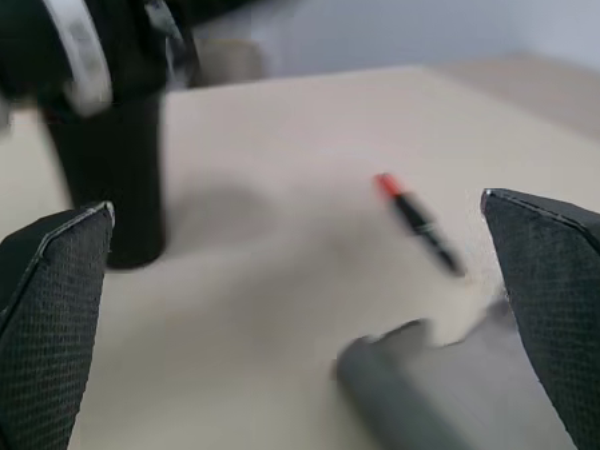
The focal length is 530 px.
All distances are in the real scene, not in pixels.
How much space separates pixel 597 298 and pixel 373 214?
12.67 inches

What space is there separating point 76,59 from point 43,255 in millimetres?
120

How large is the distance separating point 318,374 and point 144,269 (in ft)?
0.443

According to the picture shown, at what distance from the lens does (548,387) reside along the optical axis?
86mm

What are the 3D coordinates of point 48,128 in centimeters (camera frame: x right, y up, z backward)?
(-13.5, 5.2, -26.7)

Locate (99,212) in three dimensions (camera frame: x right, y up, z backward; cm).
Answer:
(-3.7, 0.2, -9.4)

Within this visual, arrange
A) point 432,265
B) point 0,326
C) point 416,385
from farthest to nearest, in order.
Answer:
point 432,265, point 416,385, point 0,326

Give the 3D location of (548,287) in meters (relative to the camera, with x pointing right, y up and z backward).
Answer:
(0.038, -0.009, -0.086)

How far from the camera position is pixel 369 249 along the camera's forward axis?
0.359 m

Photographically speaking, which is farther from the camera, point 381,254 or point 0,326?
point 381,254

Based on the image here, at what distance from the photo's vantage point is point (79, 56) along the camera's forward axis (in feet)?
0.541

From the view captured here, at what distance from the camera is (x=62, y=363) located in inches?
2.87

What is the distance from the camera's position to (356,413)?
0.247m

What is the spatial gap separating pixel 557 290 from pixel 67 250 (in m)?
0.074

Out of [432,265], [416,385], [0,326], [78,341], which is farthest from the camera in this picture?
[432,265]

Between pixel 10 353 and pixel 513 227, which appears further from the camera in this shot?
pixel 513 227

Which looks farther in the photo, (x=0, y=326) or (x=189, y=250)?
(x=189, y=250)

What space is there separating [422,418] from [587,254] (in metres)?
0.157

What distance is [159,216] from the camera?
329mm

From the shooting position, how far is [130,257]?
32.7cm

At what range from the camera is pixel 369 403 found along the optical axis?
0.231 metres

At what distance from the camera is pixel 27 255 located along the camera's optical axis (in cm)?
6.9
